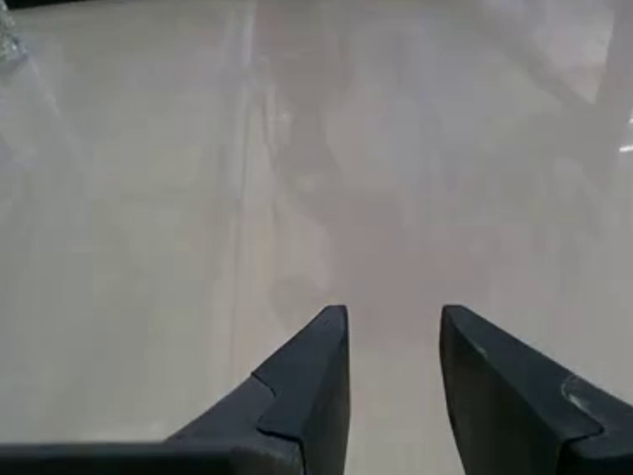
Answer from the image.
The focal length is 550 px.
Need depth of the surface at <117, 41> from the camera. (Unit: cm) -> Depth: 46.7 cm.
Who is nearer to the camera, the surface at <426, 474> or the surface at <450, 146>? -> Going with the surface at <426, 474>.
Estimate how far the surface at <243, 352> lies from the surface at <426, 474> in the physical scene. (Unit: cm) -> approx 9.1 cm
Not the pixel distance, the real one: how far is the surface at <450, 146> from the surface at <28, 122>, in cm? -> The distance is about 29.1 cm.
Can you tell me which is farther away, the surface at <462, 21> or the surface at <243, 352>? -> The farther one is the surface at <462, 21>.
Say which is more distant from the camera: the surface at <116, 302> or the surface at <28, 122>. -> I'd go with the surface at <28, 122>.
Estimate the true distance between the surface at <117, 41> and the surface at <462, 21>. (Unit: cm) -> About 28.3 cm, straight-line.
